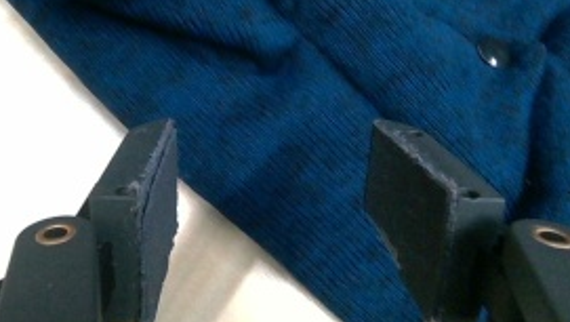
measured depth of pixel 495,5	17.7 cm
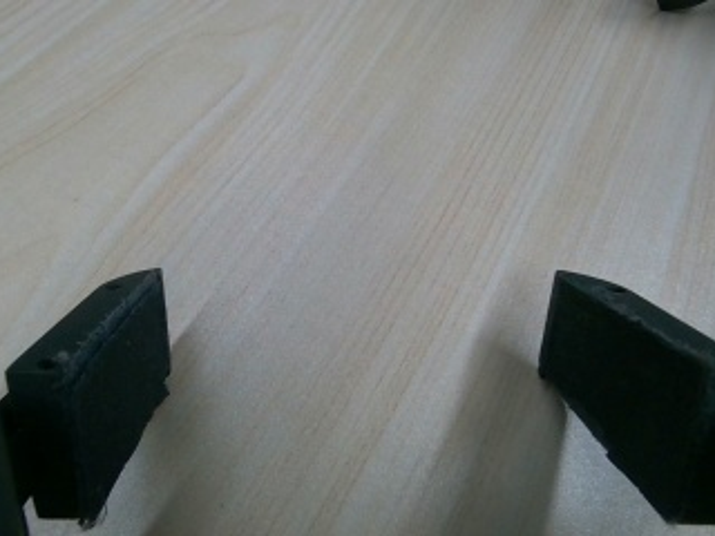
measured depth of pixel 92,465	6.3 cm
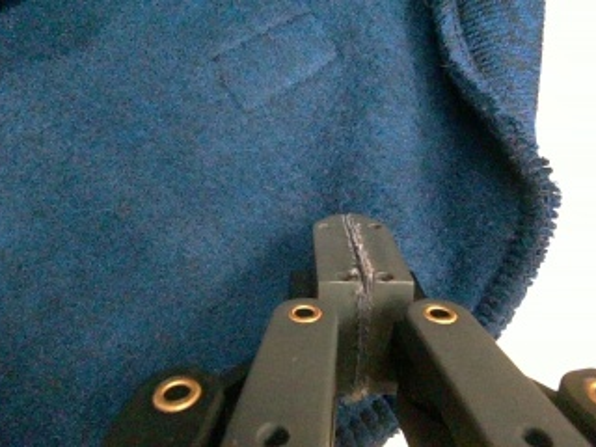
measured depth of pixel 513,248	10.4 cm
